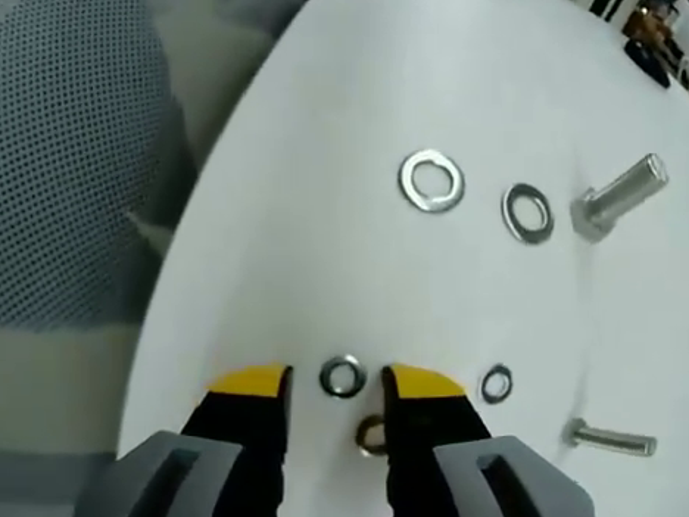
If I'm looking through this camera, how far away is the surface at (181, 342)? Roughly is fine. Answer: 5 in
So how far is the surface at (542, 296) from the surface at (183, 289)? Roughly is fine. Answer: 7 in
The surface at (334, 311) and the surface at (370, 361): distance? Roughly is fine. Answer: 1 in
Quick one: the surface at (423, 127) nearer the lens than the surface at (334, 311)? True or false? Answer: False
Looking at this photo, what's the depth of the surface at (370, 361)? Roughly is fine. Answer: 5 in
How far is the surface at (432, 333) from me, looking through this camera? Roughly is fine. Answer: 5 in
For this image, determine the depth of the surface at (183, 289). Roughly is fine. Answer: 5 in
